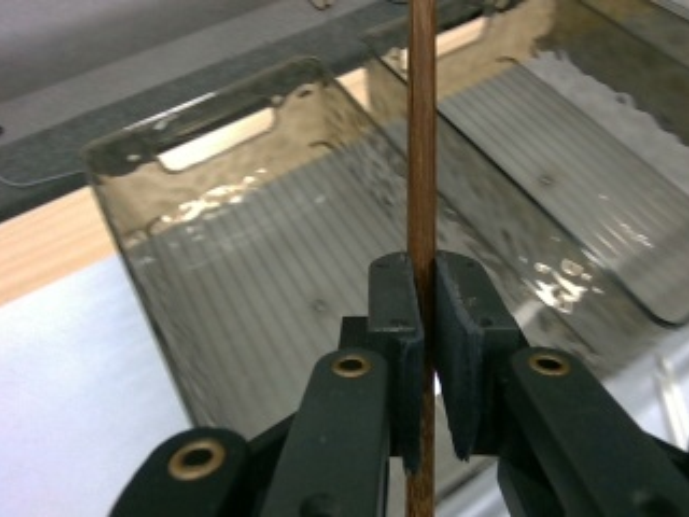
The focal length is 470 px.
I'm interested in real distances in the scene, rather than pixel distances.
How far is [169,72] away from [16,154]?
489 mm

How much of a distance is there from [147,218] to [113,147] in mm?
63

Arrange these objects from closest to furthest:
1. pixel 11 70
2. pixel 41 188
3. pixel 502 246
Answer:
pixel 502 246
pixel 41 188
pixel 11 70

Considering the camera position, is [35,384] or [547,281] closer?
[547,281]

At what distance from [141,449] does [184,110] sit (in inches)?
7.76

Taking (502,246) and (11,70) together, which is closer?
(502,246)

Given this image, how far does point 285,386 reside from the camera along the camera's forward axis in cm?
26.9

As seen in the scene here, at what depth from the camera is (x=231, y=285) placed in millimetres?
308

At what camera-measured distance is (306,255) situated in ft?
1.03

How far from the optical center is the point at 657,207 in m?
0.31

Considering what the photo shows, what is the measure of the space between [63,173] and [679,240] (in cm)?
143.1

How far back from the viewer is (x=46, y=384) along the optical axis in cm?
28.9

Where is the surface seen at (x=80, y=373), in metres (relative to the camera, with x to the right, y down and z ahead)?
(-0.156, 0.069, 0.291)

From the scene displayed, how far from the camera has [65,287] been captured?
327mm

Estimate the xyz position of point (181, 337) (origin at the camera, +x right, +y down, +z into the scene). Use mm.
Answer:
(-86, 42, 258)

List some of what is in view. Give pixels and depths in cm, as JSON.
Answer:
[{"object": "brown chopstick", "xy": [420, 138], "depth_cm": 9.7}]

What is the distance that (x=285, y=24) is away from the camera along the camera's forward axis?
1.61m

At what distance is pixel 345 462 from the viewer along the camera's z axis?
5.3 centimetres
